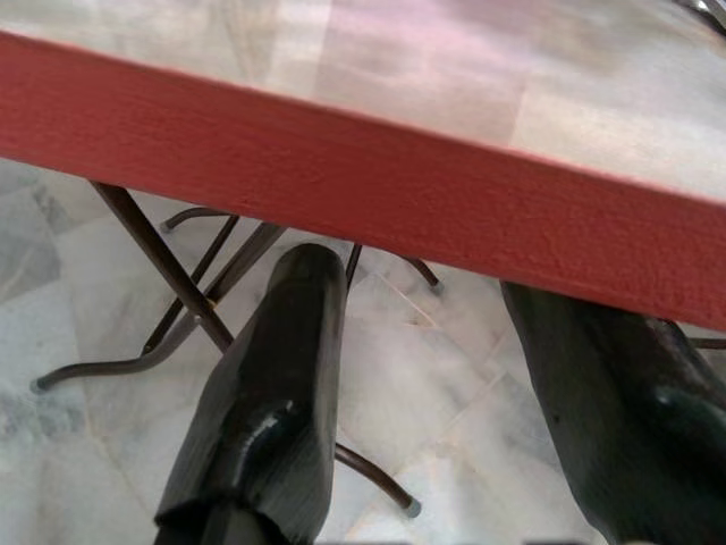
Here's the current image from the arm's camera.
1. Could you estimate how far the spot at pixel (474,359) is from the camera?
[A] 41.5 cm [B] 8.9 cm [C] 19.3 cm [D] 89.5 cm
[D] 89.5 cm
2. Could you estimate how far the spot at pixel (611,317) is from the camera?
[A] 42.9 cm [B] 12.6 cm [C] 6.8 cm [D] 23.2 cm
[C] 6.8 cm
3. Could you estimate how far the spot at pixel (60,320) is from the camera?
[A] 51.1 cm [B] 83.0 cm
[B] 83.0 cm
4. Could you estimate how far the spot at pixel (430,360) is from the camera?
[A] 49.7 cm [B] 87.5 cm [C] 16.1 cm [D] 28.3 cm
[B] 87.5 cm
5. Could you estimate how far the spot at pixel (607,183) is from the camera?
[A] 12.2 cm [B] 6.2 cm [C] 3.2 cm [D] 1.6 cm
[B] 6.2 cm
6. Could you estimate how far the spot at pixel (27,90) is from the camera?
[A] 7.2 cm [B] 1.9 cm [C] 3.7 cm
[A] 7.2 cm
